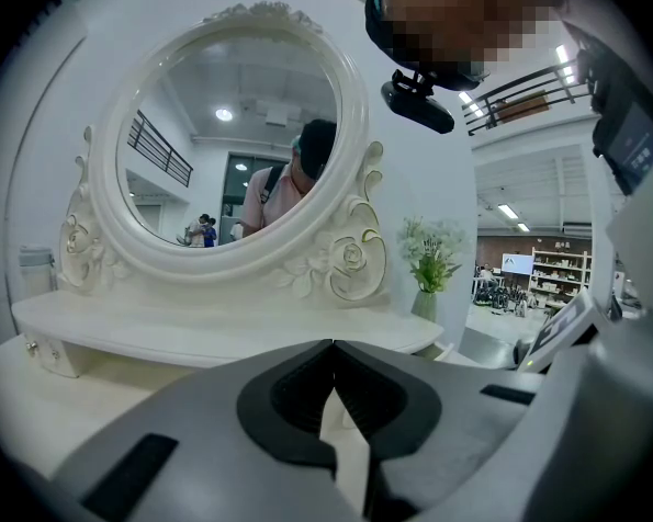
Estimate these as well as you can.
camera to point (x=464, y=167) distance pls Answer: I'd estimate 48.8 centimetres.
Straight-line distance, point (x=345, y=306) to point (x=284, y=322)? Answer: Roughly 11.4 centimetres in a straight line.
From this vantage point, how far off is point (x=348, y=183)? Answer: Estimated at 26.2 centimetres.
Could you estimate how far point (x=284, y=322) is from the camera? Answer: It's about 22.9 centimetres away.
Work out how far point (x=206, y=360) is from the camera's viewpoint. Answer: The camera is 12.5 centimetres from point (x=206, y=360).
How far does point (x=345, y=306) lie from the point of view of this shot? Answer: It's roughly 29.3 centimetres from the lens.
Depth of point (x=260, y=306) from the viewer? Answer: Looks like 24.7 centimetres.
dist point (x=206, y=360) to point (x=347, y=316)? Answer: ~20.6 centimetres
